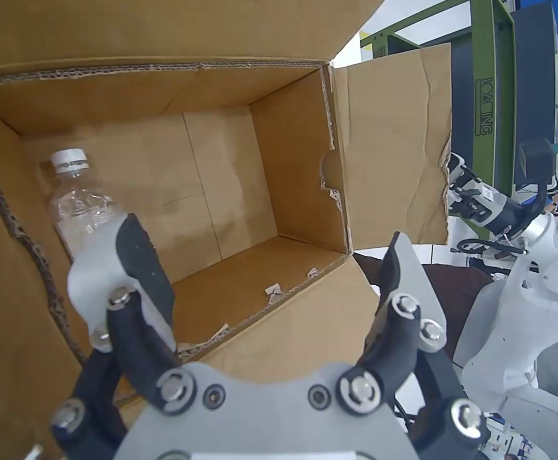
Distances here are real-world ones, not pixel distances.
| est. distance pixel 213,253 to pixel 162,163 | 15.0 centimetres |
| depth reading for pixel 408,273 | 10.1 centimetres |
| pixel 288,196 depth from viewpoint | 39.3 centimetres |
| camera range to pixel 162,163 | 31.3 centimetres |
| pixel 477,128 z-depth | 71.7 centimetres |
| viewer distance to pixel 213,253 | 37.9 centimetres |
